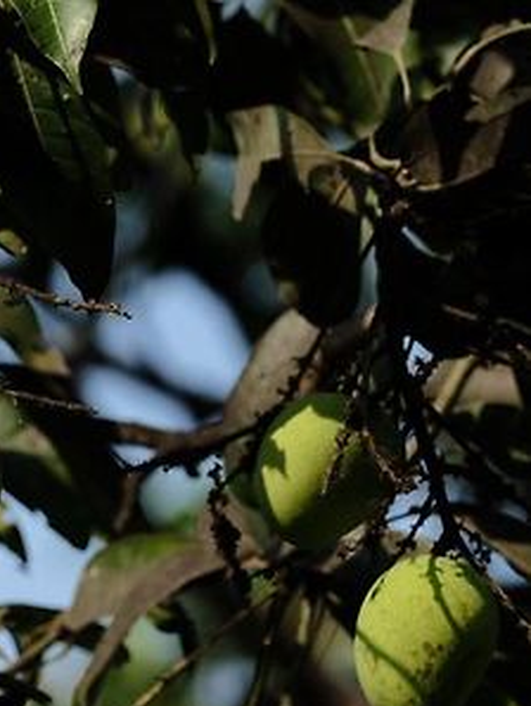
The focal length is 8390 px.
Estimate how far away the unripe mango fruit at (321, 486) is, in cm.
379.5
